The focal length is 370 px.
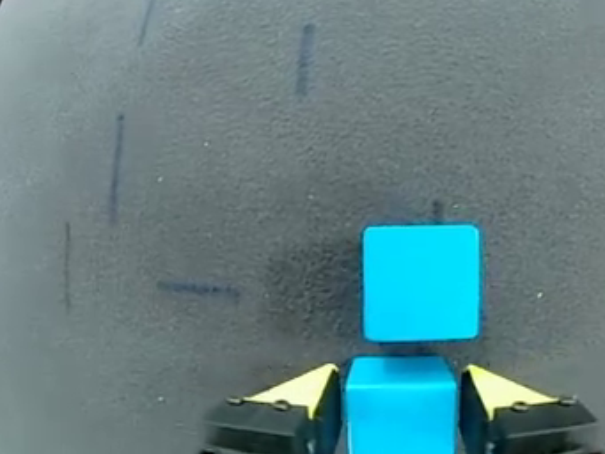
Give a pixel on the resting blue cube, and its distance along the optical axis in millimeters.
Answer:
(423, 282), 91 millimeters

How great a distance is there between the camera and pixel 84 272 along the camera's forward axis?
0.152 meters

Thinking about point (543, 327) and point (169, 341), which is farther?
point (169, 341)

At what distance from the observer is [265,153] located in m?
0.134

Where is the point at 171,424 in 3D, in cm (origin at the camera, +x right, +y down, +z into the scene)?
(-6.2, 8.3, 13.9)

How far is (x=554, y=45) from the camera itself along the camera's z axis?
4.38 inches

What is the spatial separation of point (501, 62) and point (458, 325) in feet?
0.325

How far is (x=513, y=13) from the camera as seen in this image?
11.6cm

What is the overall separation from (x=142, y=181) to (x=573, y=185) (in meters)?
0.169

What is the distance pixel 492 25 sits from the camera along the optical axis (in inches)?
4.64

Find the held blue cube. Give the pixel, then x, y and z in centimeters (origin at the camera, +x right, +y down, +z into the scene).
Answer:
[400, 417], at (2.3, 5.1, 8.8)

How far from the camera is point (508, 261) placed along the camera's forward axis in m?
0.113

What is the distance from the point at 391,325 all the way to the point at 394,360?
0.026 metres

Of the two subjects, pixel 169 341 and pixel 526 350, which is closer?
pixel 526 350

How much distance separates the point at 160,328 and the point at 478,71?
0.518 feet

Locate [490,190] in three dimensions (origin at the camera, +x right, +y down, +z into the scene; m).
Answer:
(0.064, -0.013, 0.115)

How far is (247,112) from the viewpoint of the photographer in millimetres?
137

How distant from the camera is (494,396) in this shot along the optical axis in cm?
7.5

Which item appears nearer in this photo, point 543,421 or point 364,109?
point 543,421
